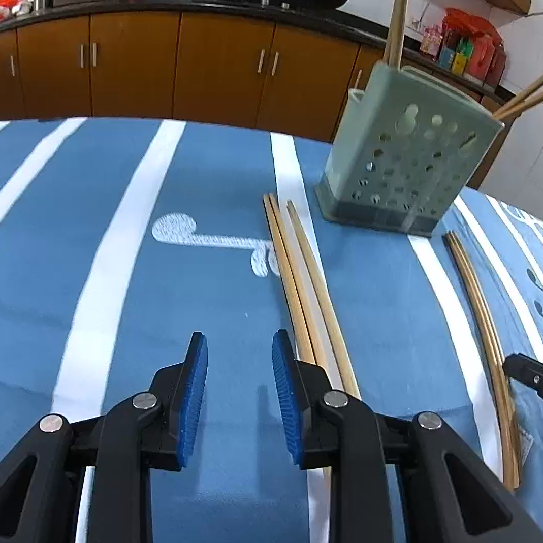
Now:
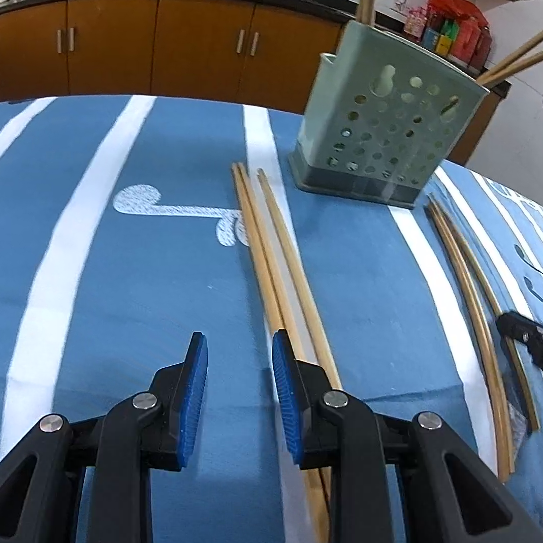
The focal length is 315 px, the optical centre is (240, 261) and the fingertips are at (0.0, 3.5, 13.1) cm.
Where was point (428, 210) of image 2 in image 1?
[446, 239]
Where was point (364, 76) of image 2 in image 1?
[389, 115]
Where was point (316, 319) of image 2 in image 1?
[342, 345]
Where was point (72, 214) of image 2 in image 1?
[112, 241]
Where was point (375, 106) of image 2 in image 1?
[398, 144]
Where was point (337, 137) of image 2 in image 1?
[362, 172]
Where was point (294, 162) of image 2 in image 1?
[321, 194]
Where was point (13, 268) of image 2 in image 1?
[53, 290]
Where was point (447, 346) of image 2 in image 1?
[459, 369]
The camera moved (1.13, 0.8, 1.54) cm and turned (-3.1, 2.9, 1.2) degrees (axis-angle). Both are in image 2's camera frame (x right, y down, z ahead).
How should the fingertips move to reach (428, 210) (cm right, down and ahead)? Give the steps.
Same point in image 1: (446, 239)
Lens distortion: too large to triangulate
Depth by eye ≈ 28.1 cm
Right of the camera ≈ 19.5 cm
Down from the camera ≈ -5.4 cm
Offset = (right, down, depth) − fingertips = (19.5, -5.4, 28.1) − (0.0, 3.5, 13.1) = (19.5, -8.9, 15.0) cm
Between the fingers? no
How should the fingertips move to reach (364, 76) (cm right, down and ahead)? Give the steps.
Same point in image 1: (389, 115)
Lens distortion: too large to triangulate
Depth by eye ≈ 17.1 cm
Right of the camera ≈ 8.3 cm
Down from the camera ≈ -12.3 cm
Offset = (right, down, depth) − fingertips = (8.3, -12.3, 17.1) − (0.0, 3.5, 13.1) = (8.3, -15.8, 4.0) cm
Between the fingers? no
